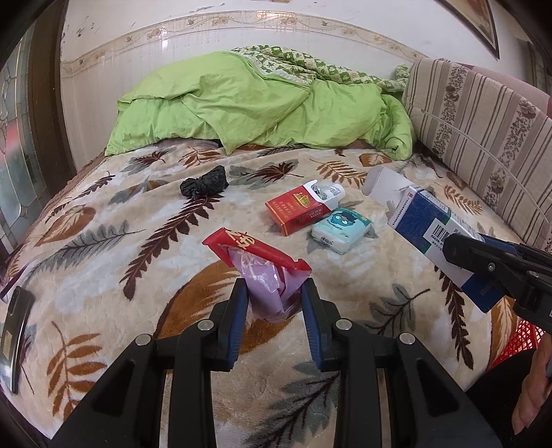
(1) Does the part of the carton seen at (424, 221) fall inside the right half of the frame?
Solution: yes
(2) On a slide of this picture viewed from its reverse side, which way from the red wrapper seen at (255, 250) is the teal tissue packet seen at (342, 229), left or right?
Solution: left
(3) Is the carton seen at (424, 221) more or less of a hazard to an arm working on the left side of the view than to one on the right?
Solution: less
